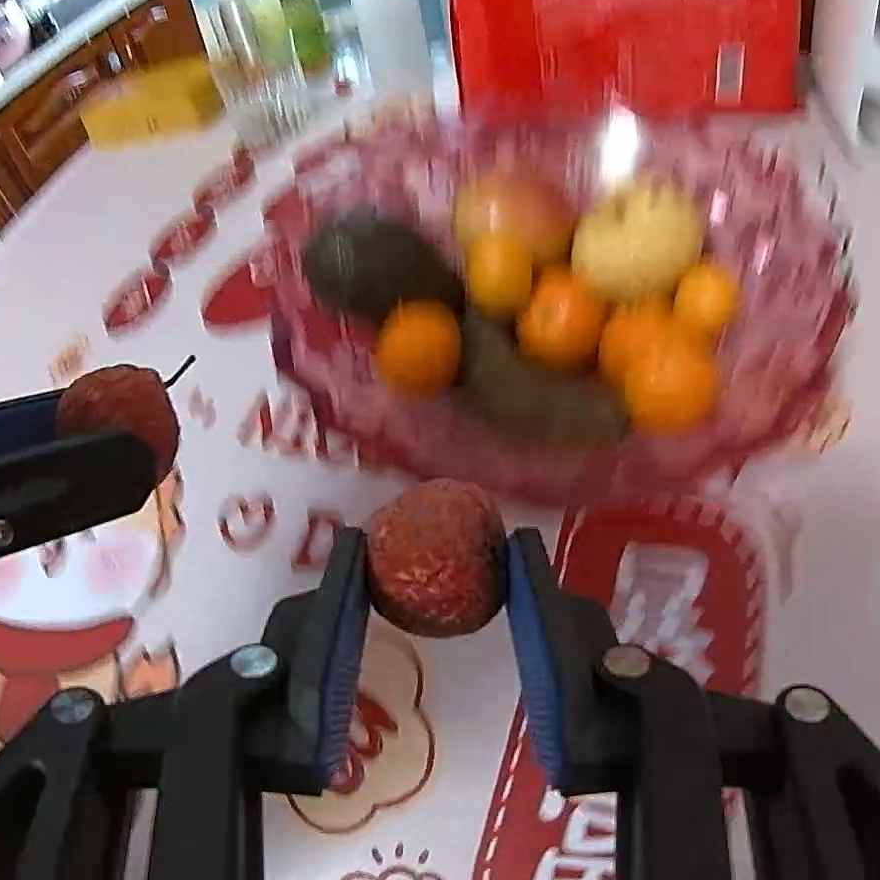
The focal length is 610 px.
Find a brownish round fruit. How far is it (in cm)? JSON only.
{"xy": [437, 548], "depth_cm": 10.5}
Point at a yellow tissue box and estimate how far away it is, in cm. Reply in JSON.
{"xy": [161, 99], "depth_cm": 54.0}
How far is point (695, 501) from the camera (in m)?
0.253
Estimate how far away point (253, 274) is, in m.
0.397
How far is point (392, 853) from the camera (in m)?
0.185
